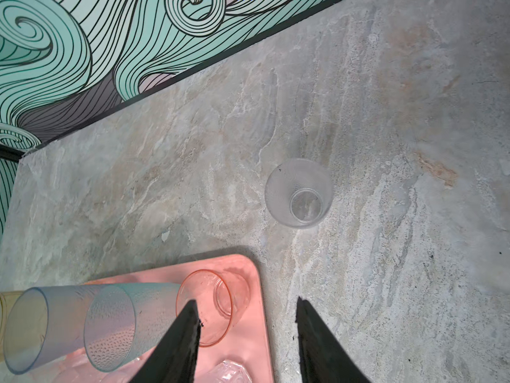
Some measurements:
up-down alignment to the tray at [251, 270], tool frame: 0.146 m down
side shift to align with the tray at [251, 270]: 0.010 m to the right
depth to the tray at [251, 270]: 0.307 m
